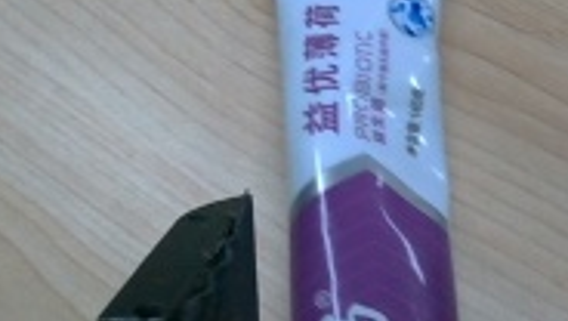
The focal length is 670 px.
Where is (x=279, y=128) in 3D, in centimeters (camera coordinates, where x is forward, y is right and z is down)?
(16.7, 0.0, -0.8)

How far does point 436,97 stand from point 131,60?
77 mm

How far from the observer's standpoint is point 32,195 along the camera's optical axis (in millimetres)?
162

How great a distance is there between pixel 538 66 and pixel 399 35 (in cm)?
4.2

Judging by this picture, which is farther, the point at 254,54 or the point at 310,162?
the point at 254,54

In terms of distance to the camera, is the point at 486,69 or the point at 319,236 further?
the point at 486,69

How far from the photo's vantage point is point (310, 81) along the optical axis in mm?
151

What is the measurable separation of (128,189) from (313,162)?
0.047 meters

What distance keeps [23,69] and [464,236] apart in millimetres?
115

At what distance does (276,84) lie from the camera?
0.565 feet

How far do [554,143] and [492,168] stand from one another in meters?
0.018

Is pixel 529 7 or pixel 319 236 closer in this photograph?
pixel 319 236

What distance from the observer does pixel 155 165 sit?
0.538 ft

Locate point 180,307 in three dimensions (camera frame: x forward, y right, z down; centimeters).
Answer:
(7.1, -1.0, 1.5)

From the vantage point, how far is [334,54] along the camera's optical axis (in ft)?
0.504

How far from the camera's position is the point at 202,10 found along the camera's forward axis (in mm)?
183

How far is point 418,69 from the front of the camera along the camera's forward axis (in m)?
0.156

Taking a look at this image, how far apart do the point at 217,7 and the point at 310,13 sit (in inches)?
1.20

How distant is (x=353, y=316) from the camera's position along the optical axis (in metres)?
0.124

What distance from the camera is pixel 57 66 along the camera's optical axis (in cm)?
17.7

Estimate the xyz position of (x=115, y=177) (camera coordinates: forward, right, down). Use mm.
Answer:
(163, -38, 4)
